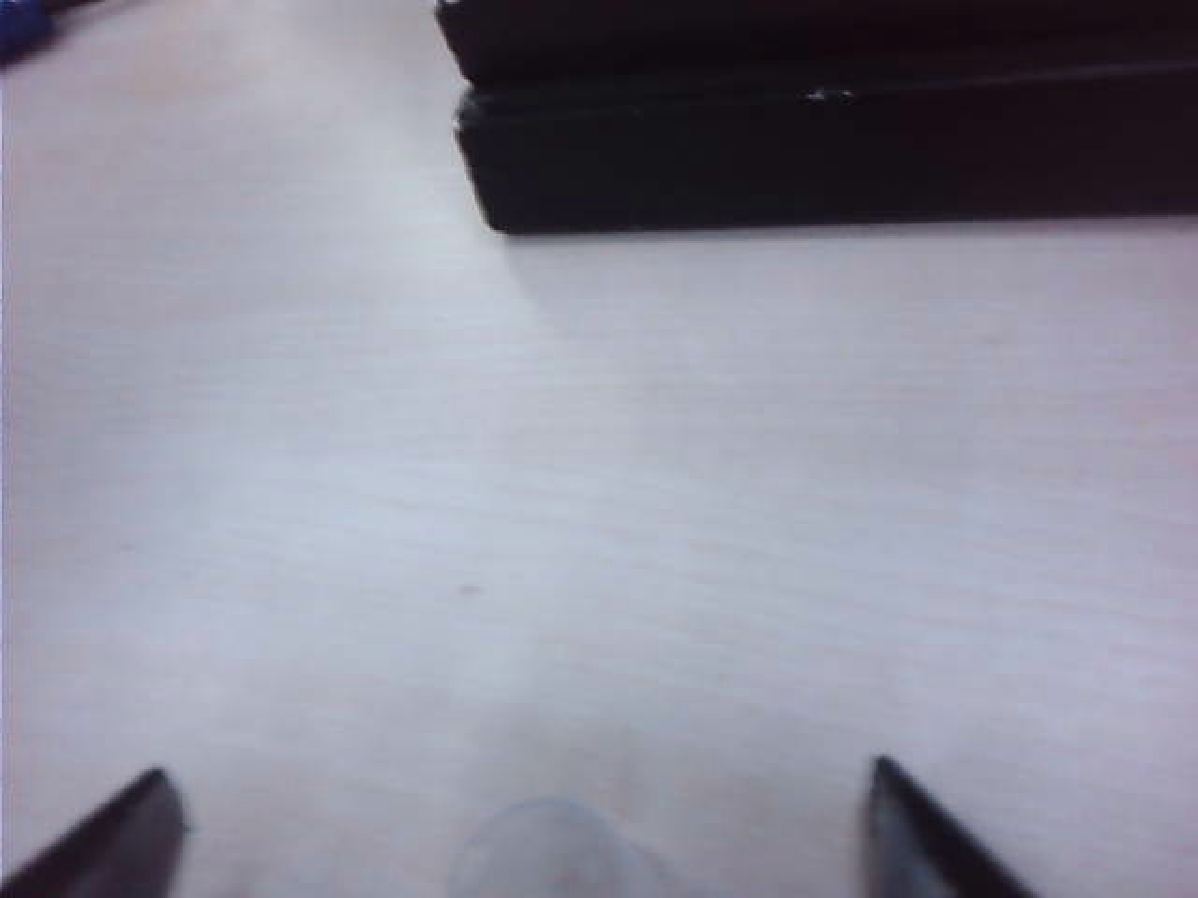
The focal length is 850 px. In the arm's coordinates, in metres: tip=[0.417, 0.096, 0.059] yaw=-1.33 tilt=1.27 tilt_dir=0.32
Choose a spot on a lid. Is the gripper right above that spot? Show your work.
Lid: pixel (547, 852)
Going straight down, the gripper lands at: (583, 836)
Offset right in the image ≈ -0.005 m
Offset up in the image ≈ -0.002 m
Image right, in the arm's axes = (cos(yaw), sin(yaw)) = (cos(-1.33), sin(-1.33)) = (0.238, -0.971)
Image up, in the arm's axes = (-sin(yaw), cos(yaw)) = (0.971, 0.238)
Move = offset right × image right + offset up × image up = -0.005 × (0.238, -0.971) + (-0.002) × (0.971, 0.238) = (-0.003, 0.004) m
New position = tip + move = (0.417, 0.096) + (-0.003, 0.004) = (0.414, 0.100) m
Distance to move = √((-0.003)² + 0.004²) = 0.005 m
Lined up (within 0.02 m)? 0.005 < 0.02, so yes
